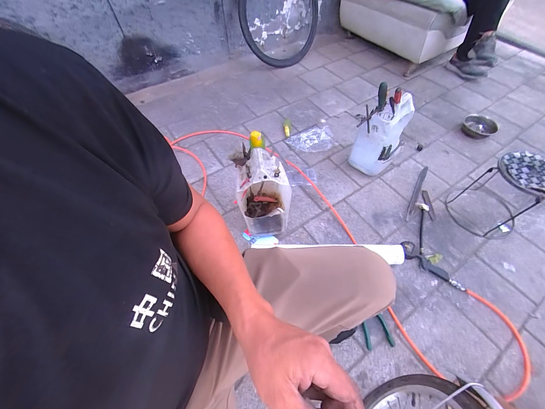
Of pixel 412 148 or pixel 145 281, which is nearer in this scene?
pixel 145 281

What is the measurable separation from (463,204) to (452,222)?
106 millimetres

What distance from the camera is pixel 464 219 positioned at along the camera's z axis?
3.336ft

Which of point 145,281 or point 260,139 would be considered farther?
point 260,139

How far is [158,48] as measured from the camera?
1.40 m

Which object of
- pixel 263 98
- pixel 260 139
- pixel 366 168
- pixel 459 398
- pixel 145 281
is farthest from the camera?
pixel 263 98

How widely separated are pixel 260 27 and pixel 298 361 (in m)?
1.97

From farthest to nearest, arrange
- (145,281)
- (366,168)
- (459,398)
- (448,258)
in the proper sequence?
(366,168), (448,258), (459,398), (145,281)

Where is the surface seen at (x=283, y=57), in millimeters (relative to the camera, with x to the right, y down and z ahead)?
(93, -1215, 1923)

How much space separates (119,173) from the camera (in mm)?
198

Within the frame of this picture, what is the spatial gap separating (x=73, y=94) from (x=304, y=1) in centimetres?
212.4

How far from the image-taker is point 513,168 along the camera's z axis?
0.86 m

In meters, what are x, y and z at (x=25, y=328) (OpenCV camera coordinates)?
(-0.146, 0.074, 0.138)

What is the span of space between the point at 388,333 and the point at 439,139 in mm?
1069

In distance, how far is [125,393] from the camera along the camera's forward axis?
22.5 cm

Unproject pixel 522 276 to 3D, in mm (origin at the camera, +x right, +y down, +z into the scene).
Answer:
(966, 277, 899)

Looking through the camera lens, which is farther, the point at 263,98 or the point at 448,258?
the point at 263,98

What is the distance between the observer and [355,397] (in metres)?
0.23

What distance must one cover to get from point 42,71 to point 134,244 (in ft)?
0.46

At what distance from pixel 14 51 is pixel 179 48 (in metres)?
1.61

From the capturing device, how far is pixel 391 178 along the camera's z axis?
1.16 m

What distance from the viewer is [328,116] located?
1460 mm

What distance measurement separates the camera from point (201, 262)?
34.5 cm
